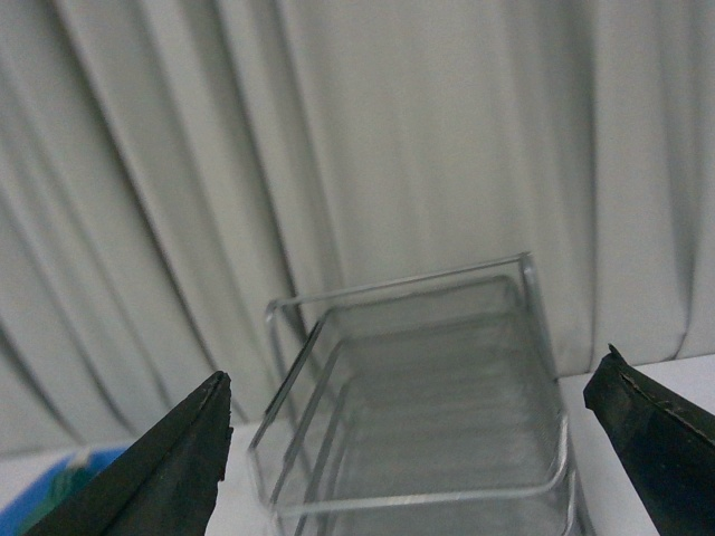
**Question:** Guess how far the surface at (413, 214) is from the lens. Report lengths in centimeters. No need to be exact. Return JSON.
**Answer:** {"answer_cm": 58}

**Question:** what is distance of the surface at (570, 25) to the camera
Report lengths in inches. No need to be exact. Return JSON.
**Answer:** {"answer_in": 19}

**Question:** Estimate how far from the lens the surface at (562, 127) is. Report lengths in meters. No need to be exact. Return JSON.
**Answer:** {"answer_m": 0.52}

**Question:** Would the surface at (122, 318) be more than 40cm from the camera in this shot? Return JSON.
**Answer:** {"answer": true}

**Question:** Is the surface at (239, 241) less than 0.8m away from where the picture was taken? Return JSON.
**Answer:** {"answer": true}

